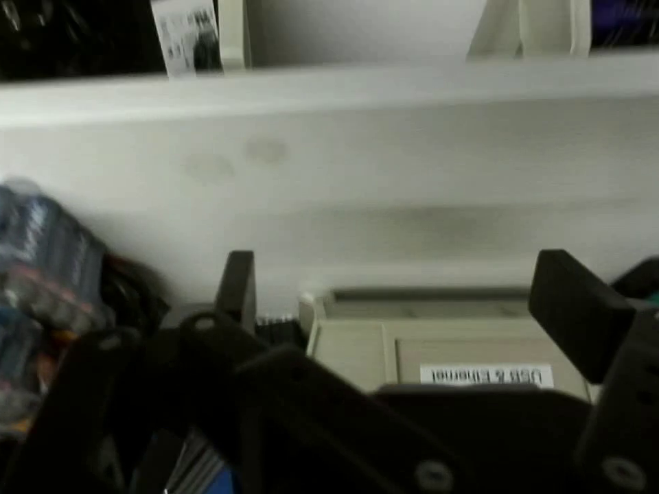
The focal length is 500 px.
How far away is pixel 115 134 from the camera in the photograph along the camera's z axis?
0.191 m

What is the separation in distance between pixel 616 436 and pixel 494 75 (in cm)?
13.6

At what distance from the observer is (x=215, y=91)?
181 mm

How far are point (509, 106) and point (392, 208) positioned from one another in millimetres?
83

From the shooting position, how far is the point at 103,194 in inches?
9.12

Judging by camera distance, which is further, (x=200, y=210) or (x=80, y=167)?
(x=200, y=210)

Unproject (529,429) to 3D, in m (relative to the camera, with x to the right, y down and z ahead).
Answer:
(0.034, 0.031, 0.087)

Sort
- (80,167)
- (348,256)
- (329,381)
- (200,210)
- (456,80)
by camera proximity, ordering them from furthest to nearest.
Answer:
(348,256)
(200,210)
(80,167)
(456,80)
(329,381)

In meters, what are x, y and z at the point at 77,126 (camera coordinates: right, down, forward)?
(-0.096, -0.046, 0.186)

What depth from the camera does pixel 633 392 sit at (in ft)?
0.284

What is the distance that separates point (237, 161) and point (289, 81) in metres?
0.045

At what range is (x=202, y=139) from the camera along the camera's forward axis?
193mm

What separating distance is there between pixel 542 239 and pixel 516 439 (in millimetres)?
228

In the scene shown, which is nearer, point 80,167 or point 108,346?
point 108,346

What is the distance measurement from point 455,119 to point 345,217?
0.086m

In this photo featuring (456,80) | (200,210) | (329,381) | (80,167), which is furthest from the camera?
(200,210)

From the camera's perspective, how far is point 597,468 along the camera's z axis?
2.84 inches

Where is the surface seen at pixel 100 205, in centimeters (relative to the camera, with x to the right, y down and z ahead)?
(-11.3, -2.0, 24.1)

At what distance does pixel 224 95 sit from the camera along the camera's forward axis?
0.592 feet

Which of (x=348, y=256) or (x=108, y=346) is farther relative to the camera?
(x=348, y=256)

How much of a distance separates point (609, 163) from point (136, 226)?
228mm

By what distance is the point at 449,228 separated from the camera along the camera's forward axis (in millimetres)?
276

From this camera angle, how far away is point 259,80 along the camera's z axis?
0.594ft
